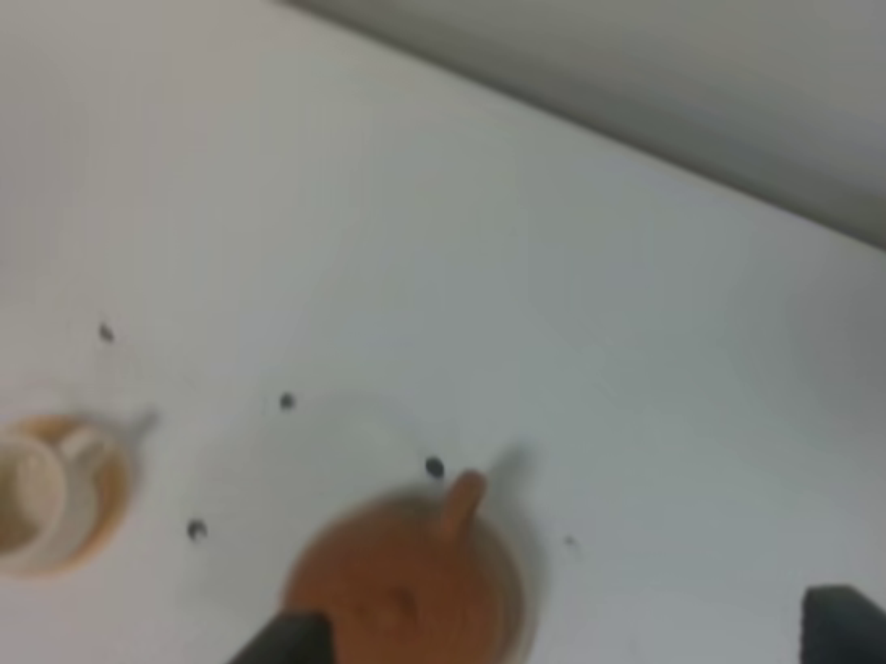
The point at [407, 606] — left of the gripper or not? Yes or no? yes
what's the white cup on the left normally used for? Holding drinks
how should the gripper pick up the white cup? Grip it gently by the handle or sides and keep it upright in case there's liquid inside.
Along the line the hand is pointing, how far ahead of the fingertips does the point at [407, 606] lie? The point at [407, 606]: 8.8 in.
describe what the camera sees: A white surface with a few small dark bits scattered on it, a white cup on a tan round base at left, and a round reddish-brown object with a stubby protrusion near the bottom.
